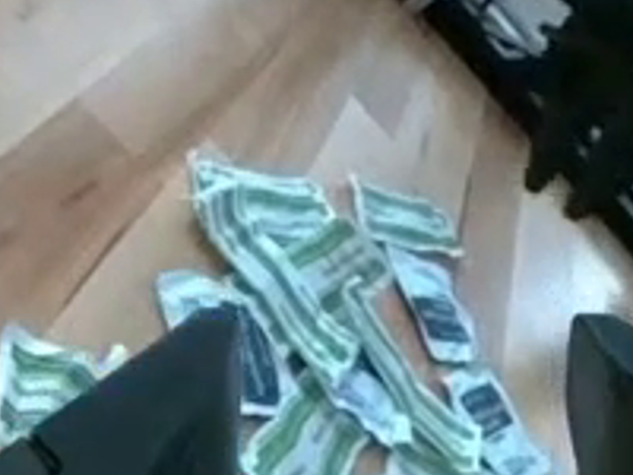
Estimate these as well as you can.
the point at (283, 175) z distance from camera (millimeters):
433
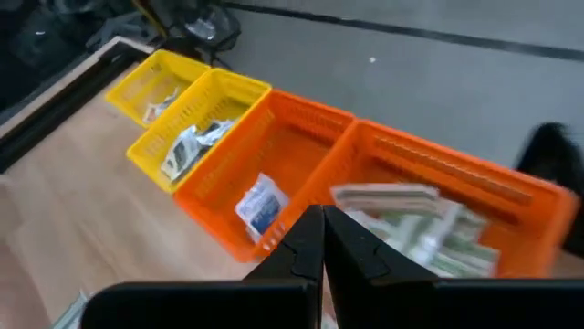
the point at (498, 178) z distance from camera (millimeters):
198
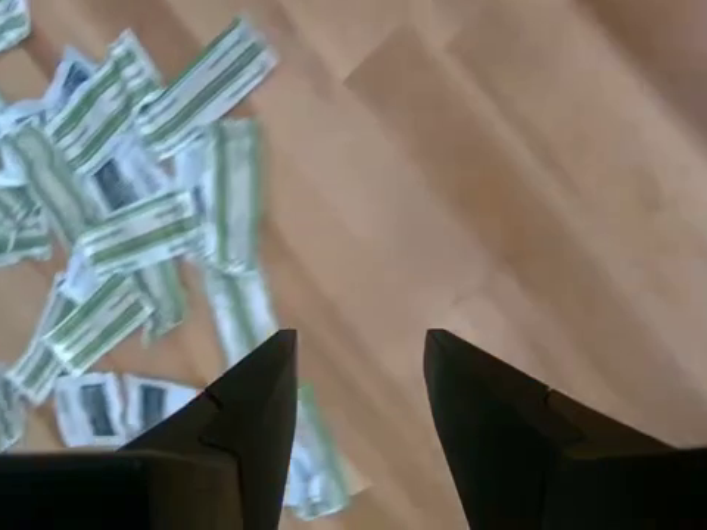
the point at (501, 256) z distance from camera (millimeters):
231
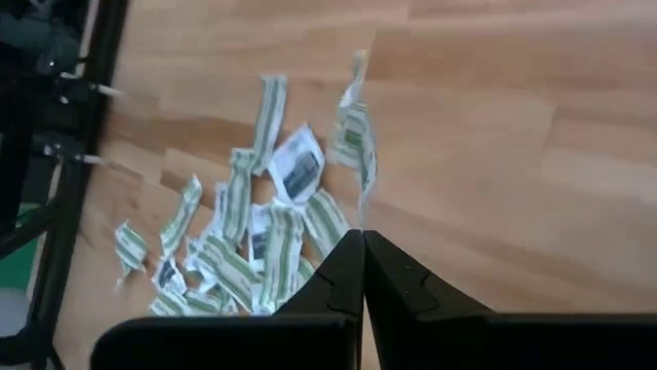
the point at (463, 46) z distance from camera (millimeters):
194
